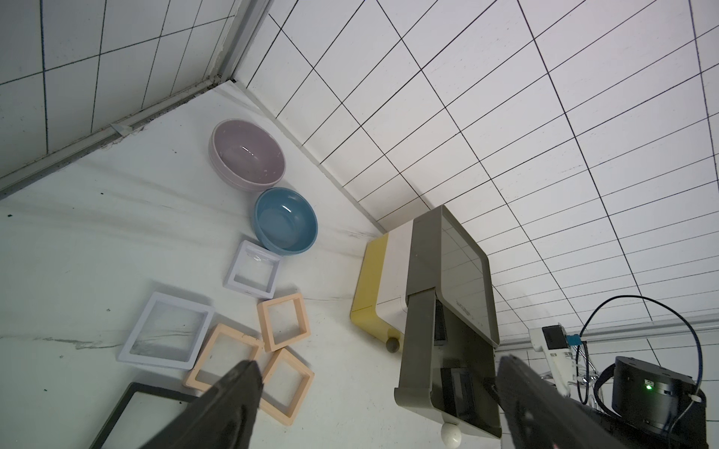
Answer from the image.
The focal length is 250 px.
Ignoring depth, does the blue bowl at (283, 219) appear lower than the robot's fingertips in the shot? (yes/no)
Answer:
No.
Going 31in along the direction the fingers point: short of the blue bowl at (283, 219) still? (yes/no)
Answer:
no
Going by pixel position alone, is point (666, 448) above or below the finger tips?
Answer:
Point (666, 448) appears below the finger tips in the image.
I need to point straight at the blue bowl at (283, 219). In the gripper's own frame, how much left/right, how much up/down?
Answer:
You'd move 6.5in to the left and 4.6in down.
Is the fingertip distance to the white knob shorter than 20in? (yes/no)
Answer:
yes
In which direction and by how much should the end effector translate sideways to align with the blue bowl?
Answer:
Approximately 6.5in to the left.
